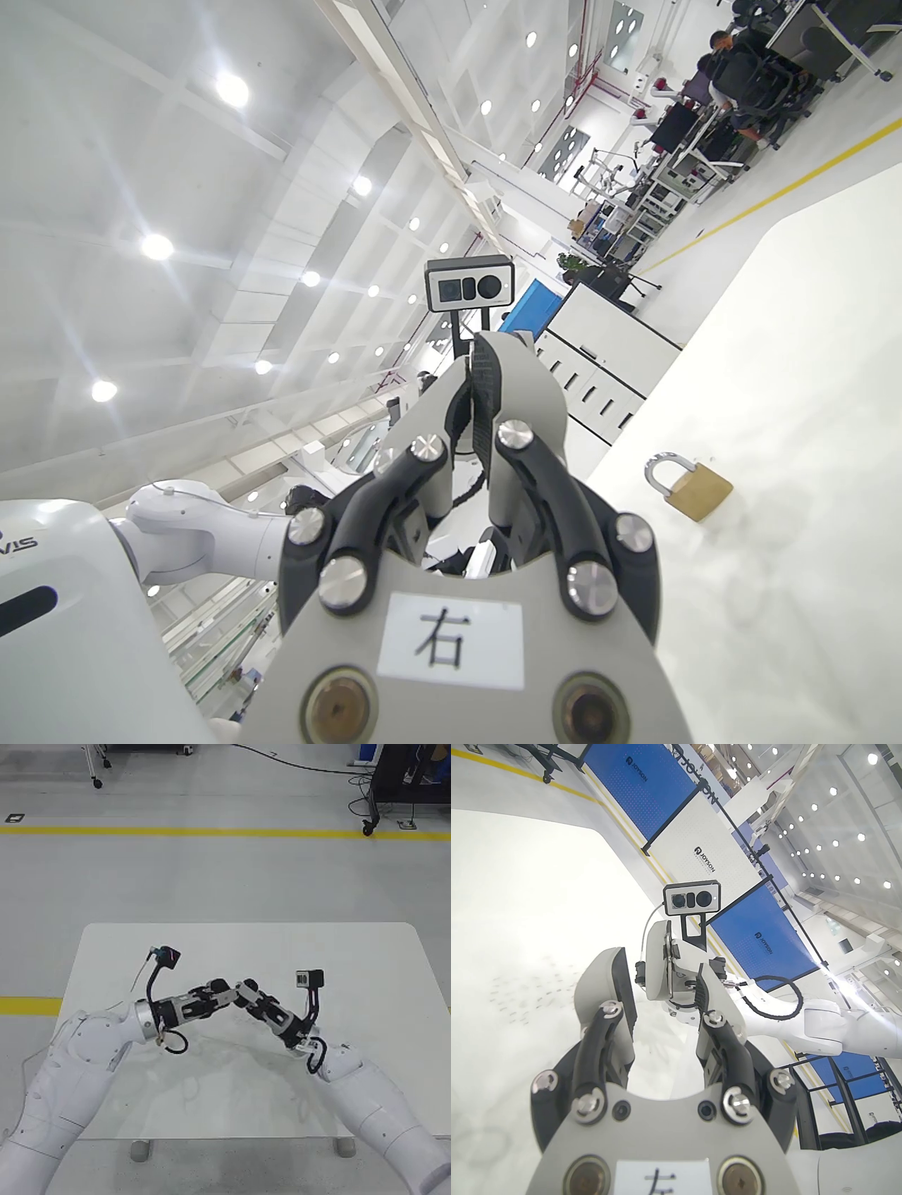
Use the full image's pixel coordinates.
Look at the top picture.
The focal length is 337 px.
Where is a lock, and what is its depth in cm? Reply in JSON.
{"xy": [700, 495], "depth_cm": 27.4}
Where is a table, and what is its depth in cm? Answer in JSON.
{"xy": [810, 317], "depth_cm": 29.2}
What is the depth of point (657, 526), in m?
0.324
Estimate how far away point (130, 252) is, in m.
2.877
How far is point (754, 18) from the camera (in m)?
2.671
